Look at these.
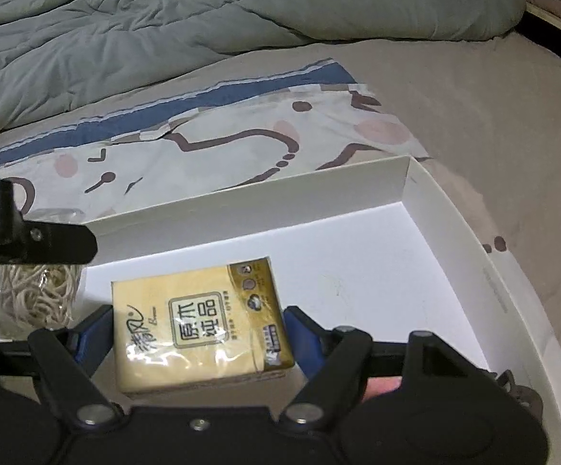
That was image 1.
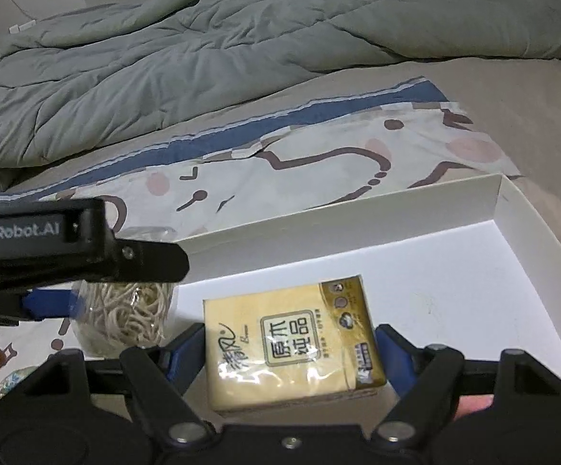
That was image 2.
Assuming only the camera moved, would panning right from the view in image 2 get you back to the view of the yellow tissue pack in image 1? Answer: yes
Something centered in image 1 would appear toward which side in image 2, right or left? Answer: right
